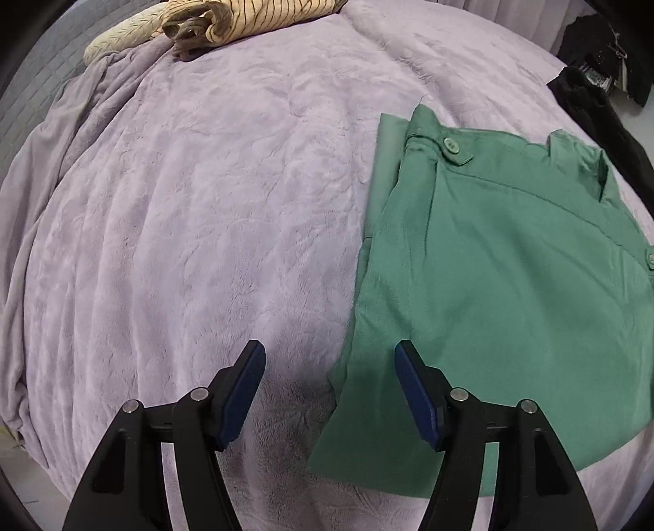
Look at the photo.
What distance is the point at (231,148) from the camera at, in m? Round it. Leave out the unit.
0.21
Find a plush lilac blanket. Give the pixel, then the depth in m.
(184,225), 0.18 m
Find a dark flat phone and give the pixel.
can't see any dark flat phone
